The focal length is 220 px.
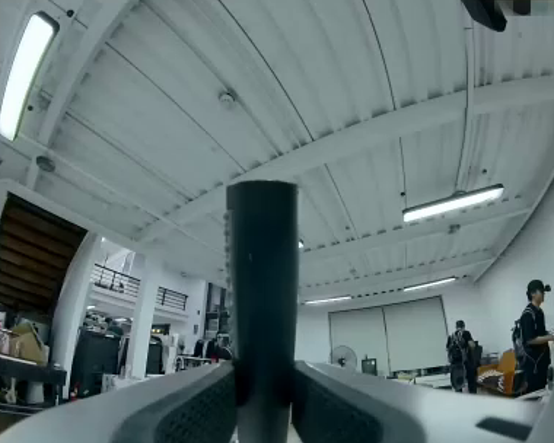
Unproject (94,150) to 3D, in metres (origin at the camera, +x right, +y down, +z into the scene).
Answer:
(-1.742, -0.760, 1.727)

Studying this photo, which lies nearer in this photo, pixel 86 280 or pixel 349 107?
pixel 349 107

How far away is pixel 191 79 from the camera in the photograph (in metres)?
1.376

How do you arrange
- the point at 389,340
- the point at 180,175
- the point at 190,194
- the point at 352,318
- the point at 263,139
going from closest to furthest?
1. the point at 263,139
2. the point at 180,175
3. the point at 190,194
4. the point at 389,340
5. the point at 352,318

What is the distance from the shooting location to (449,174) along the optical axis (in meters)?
2.089

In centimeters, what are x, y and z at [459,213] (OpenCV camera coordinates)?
(252.0, -19.6, 261.6)

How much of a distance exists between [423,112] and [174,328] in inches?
385.07

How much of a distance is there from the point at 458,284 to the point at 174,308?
9.599 m

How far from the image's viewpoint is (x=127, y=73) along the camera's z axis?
124.5 centimetres

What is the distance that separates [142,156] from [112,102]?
0.583 m

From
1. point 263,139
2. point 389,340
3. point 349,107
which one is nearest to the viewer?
point 349,107

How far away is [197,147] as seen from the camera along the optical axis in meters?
1.878

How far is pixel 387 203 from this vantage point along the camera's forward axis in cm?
253.9

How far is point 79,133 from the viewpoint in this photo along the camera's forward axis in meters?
1.535

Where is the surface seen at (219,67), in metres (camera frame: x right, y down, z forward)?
(-0.362, -1.047, 1.333)

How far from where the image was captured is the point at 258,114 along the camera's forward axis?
1.654m

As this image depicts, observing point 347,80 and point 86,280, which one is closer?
point 347,80

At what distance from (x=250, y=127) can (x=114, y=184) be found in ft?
5.489

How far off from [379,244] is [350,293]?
2.510 metres

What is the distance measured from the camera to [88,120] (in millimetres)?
1460

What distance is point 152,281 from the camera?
2.877 metres

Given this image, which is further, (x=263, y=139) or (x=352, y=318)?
(x=352, y=318)

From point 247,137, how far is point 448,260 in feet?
14.903
